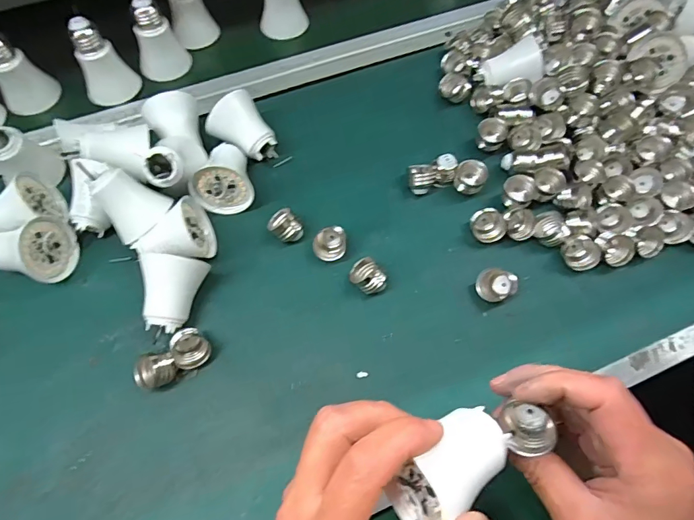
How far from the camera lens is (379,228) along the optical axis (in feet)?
1.28

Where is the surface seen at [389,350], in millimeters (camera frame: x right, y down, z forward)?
(34, 72, 337)

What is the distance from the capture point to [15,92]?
16.77 inches

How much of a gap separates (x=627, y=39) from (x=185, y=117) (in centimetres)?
43.8

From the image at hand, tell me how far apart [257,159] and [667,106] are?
39.5cm

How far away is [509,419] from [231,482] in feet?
0.64

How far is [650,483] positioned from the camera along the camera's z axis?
179 mm

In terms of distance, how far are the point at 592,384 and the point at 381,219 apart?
0.24 metres

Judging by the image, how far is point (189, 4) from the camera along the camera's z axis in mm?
450

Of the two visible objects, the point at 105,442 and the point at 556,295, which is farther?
the point at 556,295

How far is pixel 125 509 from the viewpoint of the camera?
11.41 inches

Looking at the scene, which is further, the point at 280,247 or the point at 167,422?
the point at 280,247

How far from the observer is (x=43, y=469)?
0.30m

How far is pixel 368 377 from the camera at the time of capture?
1.075ft

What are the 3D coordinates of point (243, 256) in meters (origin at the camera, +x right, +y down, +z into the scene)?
(-0.090, -0.003, 0.366)

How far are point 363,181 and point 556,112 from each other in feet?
0.64

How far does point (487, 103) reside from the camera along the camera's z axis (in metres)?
0.44

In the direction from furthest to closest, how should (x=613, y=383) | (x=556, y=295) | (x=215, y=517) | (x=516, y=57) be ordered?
(x=516, y=57), (x=556, y=295), (x=215, y=517), (x=613, y=383)

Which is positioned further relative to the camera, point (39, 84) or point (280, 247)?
point (39, 84)

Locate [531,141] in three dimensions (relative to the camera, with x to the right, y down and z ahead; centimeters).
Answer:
(17.9, -11.4, 41.7)

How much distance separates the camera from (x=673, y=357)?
0.34 meters

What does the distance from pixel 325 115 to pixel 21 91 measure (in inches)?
12.09

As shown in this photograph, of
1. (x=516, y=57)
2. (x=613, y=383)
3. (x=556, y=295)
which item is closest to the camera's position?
(x=613, y=383)
